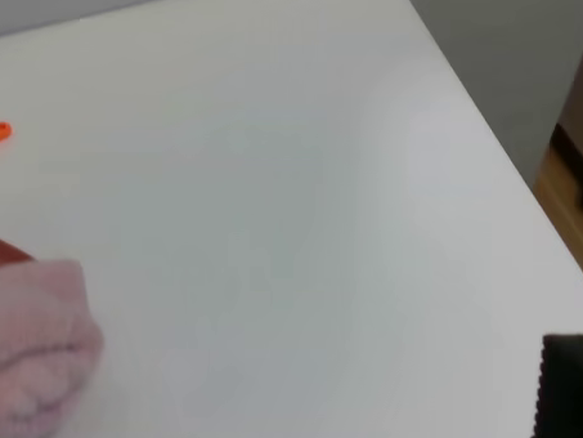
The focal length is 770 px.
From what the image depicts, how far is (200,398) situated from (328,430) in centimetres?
7.8

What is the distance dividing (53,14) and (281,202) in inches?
11.78

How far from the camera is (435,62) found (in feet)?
2.20

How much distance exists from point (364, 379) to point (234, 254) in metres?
0.13

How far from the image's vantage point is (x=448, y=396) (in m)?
0.46

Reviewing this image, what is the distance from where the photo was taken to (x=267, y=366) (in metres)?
0.47

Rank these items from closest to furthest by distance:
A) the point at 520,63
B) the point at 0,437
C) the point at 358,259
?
1. the point at 0,437
2. the point at 358,259
3. the point at 520,63

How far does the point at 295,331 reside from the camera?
48.9cm

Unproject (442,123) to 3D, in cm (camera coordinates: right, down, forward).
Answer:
(11.6, -7.4, 61.7)

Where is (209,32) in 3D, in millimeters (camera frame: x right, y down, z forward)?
(-73, -165, 695)

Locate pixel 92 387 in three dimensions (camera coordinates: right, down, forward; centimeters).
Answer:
(-12.1, 10.2, 46.1)

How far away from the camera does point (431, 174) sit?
0.58m

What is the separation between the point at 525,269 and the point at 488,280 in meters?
0.03

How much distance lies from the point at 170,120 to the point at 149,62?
3.02 inches

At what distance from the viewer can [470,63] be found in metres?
0.86

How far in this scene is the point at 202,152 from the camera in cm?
59.7

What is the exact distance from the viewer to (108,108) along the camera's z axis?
0.63m

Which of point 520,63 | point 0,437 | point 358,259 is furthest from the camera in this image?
point 520,63

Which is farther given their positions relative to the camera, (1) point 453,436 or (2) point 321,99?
(2) point 321,99

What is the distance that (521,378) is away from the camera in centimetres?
45.9

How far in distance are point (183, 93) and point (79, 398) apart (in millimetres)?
285

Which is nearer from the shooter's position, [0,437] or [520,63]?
[0,437]

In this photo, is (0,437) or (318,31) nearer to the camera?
(0,437)
